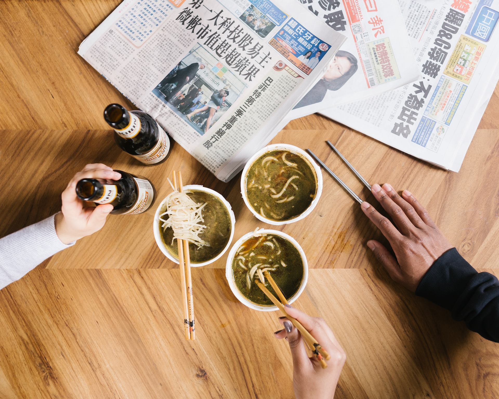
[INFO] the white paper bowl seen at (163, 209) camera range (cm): 50.0
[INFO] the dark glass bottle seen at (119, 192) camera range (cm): 47.2
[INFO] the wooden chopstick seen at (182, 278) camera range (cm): 46.4
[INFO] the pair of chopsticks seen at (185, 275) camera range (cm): 50.2
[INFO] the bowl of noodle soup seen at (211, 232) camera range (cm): 52.0
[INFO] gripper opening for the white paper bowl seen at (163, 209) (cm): 11.2
